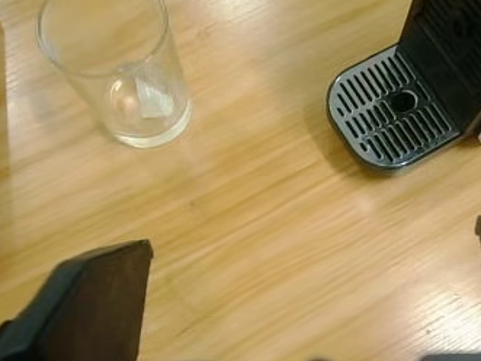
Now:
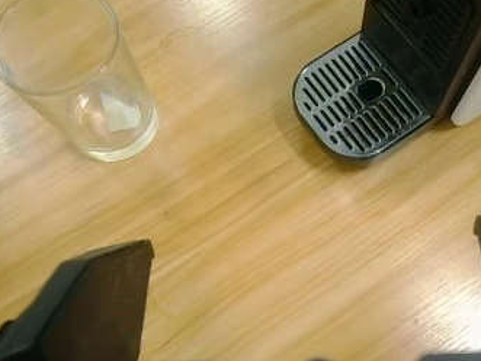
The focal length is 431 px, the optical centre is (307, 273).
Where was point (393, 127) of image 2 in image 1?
[422, 140]
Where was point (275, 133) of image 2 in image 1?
[304, 135]
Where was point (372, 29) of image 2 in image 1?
[410, 43]
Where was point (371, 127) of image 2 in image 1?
[401, 138]
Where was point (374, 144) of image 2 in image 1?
[402, 155]
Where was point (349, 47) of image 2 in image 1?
[385, 57]
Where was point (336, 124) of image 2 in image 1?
[367, 132]
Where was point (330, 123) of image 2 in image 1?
[361, 130]
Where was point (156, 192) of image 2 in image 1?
[182, 182]
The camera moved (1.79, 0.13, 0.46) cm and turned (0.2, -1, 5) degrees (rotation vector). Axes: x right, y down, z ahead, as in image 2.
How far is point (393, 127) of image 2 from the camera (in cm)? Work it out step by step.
Match in image 1: (422, 140)
Lens distortion: small
Without the rotation = (422, 140) rotated by (-0.2, 1, -5) degrees = (418, 131)
Parallax in x = 418 - 393 = 25 px
Pixels from centre = 418 - 307 = 111 px
Depth = (focal length * move right - pixels from centre * move ahead) / parallax = (431 * 1.79 - 111 * 0.46) / 25 = (771.49 - 51.06) / 25 = 720.43 / 25 = 28.8 cm
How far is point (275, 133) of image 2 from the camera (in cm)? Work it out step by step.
Match in image 1: (304, 135)
Lens distortion: small
Without the rotation = (304, 135) rotated by (-0.2, 1, -5) degrees = (300, 137)
Parallax in x = 300 - 275 = 25 px
Pixels from centre = 300 - 307 = -7 px
Depth = (focal length * move right - pixels from centre * move ahead) / parallax = (431 * 1.79 - (-7) * 0.46) / 25 = (771.49 - (-3.22)) / 25 = 774.71 / 25 = 31.0 cm
